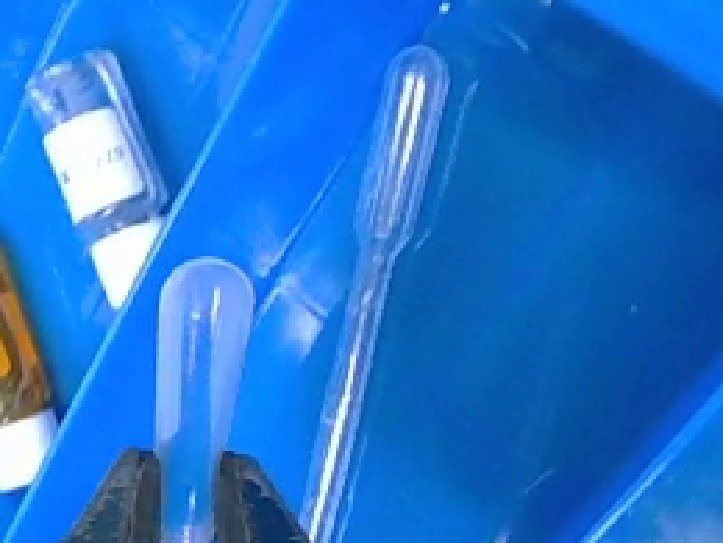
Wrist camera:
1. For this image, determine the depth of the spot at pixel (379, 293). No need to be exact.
23 cm
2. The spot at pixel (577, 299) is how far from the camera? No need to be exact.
22 cm
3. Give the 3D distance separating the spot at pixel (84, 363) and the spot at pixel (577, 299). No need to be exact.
12 cm
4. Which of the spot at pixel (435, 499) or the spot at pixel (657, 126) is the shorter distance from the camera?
The spot at pixel (657, 126)
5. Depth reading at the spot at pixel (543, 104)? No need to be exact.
21 cm
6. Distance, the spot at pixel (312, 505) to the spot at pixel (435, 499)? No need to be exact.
3 cm
